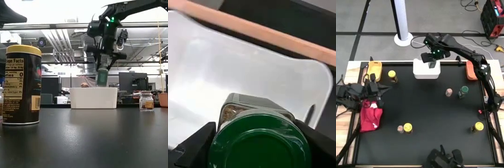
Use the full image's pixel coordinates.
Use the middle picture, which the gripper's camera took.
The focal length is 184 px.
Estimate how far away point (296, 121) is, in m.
0.100
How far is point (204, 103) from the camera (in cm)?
26.9
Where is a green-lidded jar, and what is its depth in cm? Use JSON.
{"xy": [258, 162], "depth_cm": 7.7}
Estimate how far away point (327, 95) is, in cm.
17.2
